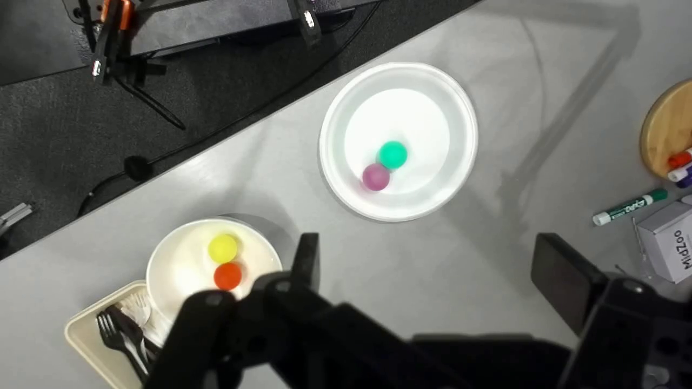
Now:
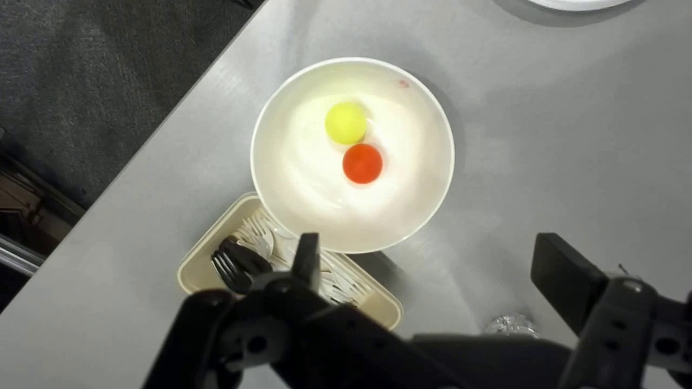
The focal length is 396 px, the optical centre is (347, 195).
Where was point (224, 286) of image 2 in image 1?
[101, 341]
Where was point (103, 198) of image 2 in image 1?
[19, 255]
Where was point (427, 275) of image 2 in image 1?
hidden
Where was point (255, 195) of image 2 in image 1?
[143, 282]
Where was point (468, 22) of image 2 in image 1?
[316, 204]
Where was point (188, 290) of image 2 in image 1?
[69, 341]
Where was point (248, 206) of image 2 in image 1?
[137, 288]
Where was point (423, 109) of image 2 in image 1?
[272, 255]
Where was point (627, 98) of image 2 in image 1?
[402, 269]
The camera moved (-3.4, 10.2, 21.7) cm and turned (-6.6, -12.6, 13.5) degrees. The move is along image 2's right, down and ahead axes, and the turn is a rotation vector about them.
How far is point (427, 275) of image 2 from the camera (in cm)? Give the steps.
In image 1: hidden, so can't triangulate
Estimated depth ≈ 46.8 cm
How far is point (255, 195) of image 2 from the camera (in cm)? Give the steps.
In image 1: (143, 282)
Lens distortion: small
Without the rotation = (143, 282) rotated by (6.6, 12.6, -13.5) degrees = (264, 262)
Disparity in y = 262 - 195 = 67 px
Pixels from centre = 262 - 195 = 67 px
Depth = (focal length × move down - pixels from centre × move ahead) / disparity = (396 × 10.2 - 67 × 21.7) / 67 = (4039.2 - 1453.9) / 67 = 2585.3 / 67 = 38.6 cm
